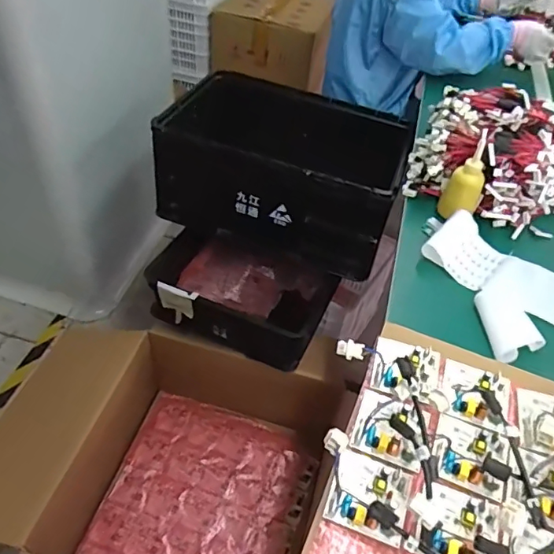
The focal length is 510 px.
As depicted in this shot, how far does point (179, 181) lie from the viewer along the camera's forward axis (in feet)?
4.17

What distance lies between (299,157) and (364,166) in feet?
0.64

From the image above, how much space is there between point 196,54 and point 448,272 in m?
1.90

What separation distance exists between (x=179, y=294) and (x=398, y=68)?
3.293 feet

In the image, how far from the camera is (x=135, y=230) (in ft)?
5.96

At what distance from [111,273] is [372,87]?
1.10 meters

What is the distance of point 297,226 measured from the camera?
4.062ft

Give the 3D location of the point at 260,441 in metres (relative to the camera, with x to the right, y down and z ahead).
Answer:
(-0.045, 0.438, 1.352)

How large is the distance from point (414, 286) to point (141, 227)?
1.22 m

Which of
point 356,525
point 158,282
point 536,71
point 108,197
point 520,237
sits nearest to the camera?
point 356,525

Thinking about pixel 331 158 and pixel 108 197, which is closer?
pixel 331 158

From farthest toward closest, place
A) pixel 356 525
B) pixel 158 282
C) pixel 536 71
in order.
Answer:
pixel 536 71, pixel 158 282, pixel 356 525

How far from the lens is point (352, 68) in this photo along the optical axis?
62.00 inches

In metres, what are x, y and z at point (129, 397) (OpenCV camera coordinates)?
(-0.366, 0.300, 1.257)

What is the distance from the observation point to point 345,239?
4.052 ft

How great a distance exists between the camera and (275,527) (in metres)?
1.23

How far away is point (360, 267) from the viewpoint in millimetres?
1283

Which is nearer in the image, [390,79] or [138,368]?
[138,368]

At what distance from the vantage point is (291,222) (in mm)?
1230

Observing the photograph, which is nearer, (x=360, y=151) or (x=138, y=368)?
(x=138, y=368)

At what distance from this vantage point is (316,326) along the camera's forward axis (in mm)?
1345

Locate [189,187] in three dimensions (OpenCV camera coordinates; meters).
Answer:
(-0.219, -0.223, 1.262)

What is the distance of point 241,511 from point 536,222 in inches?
36.79
